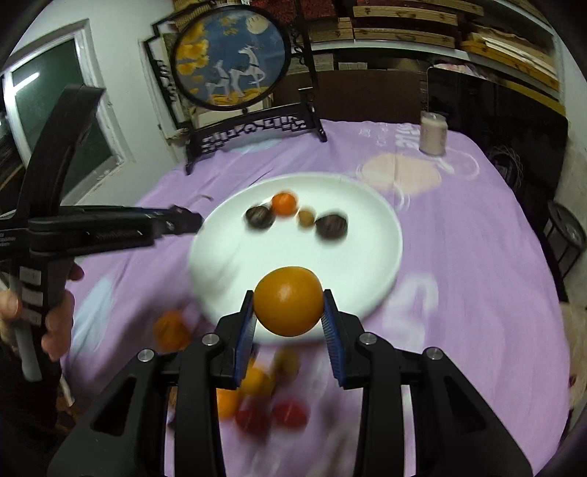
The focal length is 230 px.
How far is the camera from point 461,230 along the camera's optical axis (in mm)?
244

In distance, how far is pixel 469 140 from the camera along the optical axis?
433 millimetres

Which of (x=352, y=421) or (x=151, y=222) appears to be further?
(x=352, y=421)

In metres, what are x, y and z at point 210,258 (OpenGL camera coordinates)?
(-0.104, -0.025, -0.279)

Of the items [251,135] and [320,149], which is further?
[251,135]

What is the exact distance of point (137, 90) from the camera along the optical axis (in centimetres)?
93.0

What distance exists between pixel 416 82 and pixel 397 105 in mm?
174

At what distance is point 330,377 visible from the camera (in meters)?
0.17

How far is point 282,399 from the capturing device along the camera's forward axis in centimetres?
16.1

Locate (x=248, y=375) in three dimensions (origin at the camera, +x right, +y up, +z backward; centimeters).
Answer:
(-3.3, -10.9, -15.5)

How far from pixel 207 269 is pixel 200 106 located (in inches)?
18.38

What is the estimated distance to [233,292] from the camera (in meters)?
0.25

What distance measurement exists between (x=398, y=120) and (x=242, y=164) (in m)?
0.92

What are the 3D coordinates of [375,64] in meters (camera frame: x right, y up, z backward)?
(0.449, 0.929, -0.861)

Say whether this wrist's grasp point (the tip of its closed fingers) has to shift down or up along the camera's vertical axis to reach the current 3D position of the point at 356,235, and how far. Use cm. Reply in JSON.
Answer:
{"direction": "up", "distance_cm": 4.2}

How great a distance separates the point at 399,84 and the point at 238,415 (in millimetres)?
1284

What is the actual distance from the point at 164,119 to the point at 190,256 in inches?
57.49

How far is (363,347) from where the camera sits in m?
0.07

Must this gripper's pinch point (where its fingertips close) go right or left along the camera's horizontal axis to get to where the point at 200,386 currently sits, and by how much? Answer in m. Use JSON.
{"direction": "left", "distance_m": 0.027}

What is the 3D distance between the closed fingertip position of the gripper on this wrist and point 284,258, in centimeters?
14.3

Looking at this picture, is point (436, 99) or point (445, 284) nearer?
point (445, 284)

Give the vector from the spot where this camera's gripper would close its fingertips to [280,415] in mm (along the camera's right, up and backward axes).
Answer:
(-9, -97, -4)

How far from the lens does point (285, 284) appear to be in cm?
10.5

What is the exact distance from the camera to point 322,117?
1.12 meters

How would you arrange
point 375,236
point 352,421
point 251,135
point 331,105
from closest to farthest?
point 352,421 < point 375,236 < point 251,135 < point 331,105

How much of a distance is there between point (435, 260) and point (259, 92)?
543 mm

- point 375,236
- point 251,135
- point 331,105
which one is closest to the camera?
point 375,236
